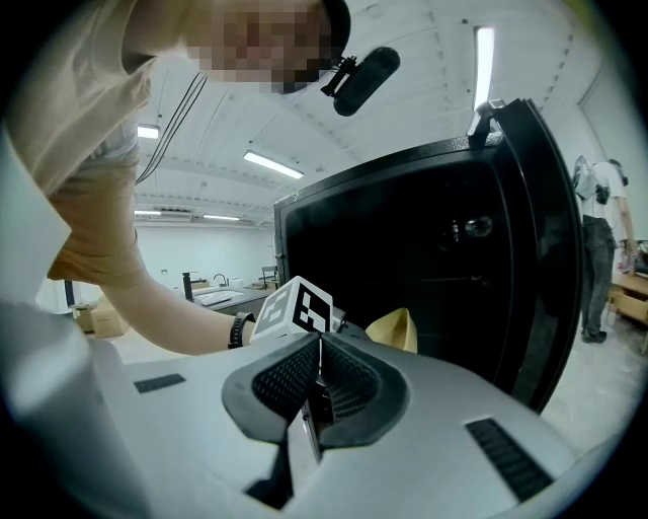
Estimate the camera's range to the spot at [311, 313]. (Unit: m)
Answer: about 0.14 m
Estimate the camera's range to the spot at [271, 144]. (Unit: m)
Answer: about 2.17 m
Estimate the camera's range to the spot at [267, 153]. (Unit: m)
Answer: about 2.39 m
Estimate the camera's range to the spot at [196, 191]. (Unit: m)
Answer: about 2.89 m
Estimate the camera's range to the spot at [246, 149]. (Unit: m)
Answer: about 2.13 m
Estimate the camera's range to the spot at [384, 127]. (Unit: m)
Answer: about 2.00 m
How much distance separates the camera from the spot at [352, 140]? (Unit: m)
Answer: about 2.35 m
